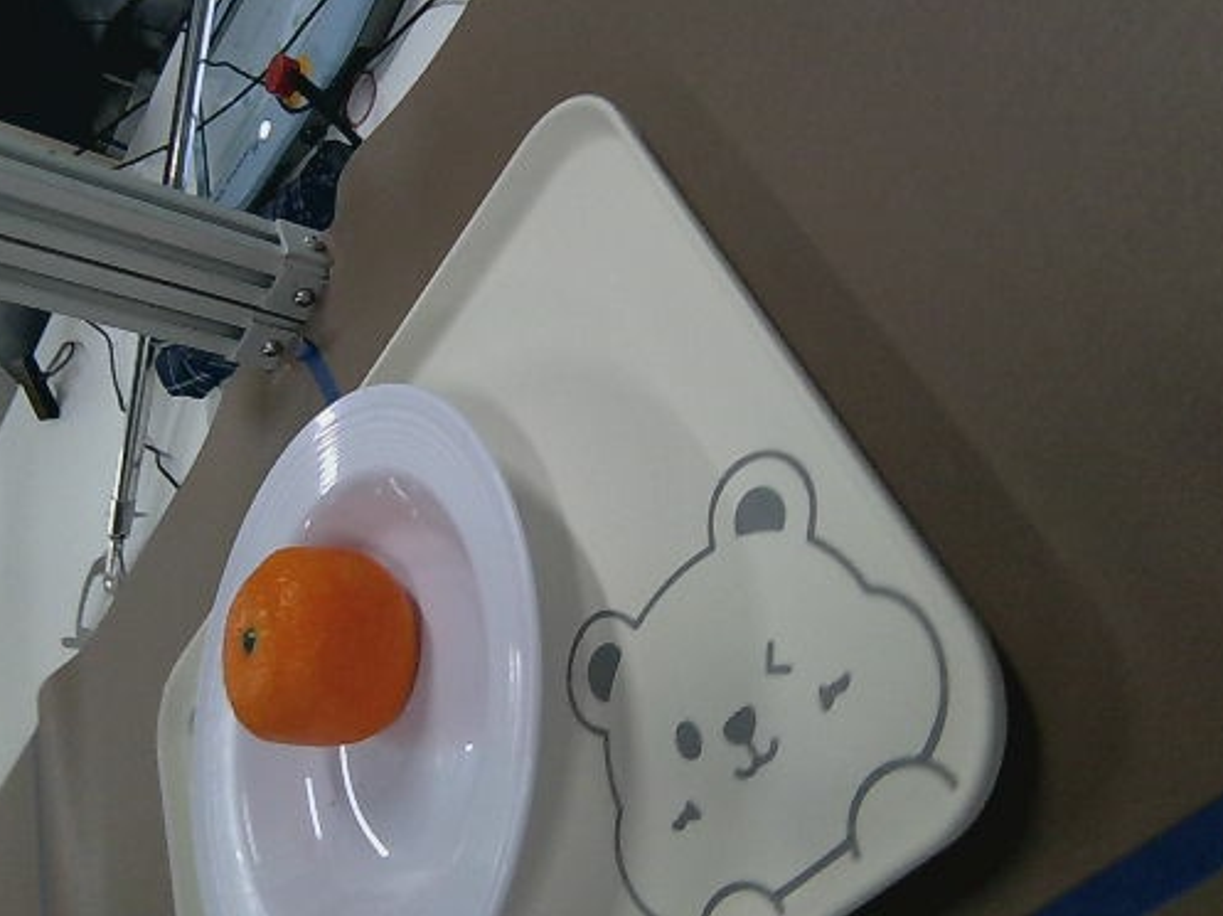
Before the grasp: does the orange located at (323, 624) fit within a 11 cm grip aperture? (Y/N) Y
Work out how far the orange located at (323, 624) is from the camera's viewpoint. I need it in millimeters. 345 mm
